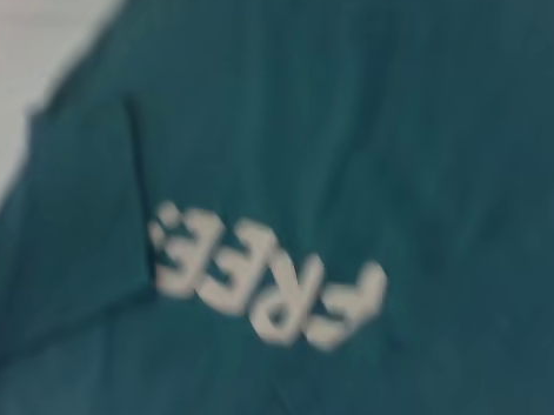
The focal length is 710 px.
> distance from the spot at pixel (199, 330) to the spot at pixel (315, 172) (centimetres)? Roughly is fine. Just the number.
11
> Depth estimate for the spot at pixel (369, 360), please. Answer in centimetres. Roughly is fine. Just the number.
34
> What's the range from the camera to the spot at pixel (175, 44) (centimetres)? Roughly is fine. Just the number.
55
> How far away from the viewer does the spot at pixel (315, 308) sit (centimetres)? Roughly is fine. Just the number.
37
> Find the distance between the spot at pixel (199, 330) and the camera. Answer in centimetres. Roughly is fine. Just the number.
40
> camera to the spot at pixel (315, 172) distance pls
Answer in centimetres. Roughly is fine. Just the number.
42
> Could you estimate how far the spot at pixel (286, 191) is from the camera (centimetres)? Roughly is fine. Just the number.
42
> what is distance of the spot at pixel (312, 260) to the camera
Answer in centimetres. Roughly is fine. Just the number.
39
